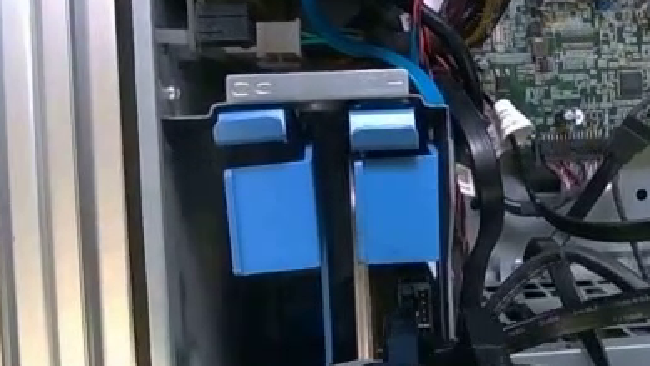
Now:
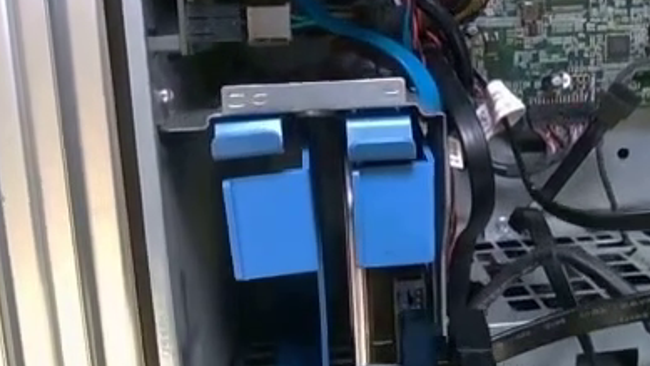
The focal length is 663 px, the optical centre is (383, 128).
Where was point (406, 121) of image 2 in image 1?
[410, 114]
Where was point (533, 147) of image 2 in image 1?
[548, 188]
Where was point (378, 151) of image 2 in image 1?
[380, 138]
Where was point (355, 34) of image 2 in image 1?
[363, 50]
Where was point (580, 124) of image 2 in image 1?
[595, 160]
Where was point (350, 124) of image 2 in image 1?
[352, 114]
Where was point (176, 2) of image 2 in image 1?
[185, 0]
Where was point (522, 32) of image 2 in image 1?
[533, 68]
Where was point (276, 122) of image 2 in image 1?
[279, 112]
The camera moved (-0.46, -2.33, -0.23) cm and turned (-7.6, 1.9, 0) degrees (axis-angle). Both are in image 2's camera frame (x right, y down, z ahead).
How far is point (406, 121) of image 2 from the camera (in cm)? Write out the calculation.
Same point in image 1: (410, 114)
Lens distortion: small
Corrected for the turn = (410, 114) rotated by (7.6, -1.9, 0) degrees = (388, 25)
Disparity in y = 25 - 121 = -96 px
Pixels from centre = 25 - 128 = -103 px
Depth = (focal length × move down - pixels from centre × move ahead) / disparity = (663 × (-2.33) - (-103) × (-0.23)) / (-96) = (-1544.79 - 23.69) / (-96) = -1568.48 / (-96) = 16.3 cm
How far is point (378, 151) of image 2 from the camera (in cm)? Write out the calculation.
Same point in image 1: (380, 138)
Lens distortion: small
Corrected for the turn = (380, 138) rotated by (7.6, -1.9, 0) degrees = (358, 50)
Disparity in y = 50 - 151 = -101 px
Pixels from centre = 50 - 128 = -78 px
Depth = (focal length × move down - pixels from centre × move ahead) / disparity = (663 × (-2.33) - (-78) × (-0.23)) / (-101) = (-1544.79 - 17.94) / (-101) = -1562.73 / (-101) = 15.5 cm
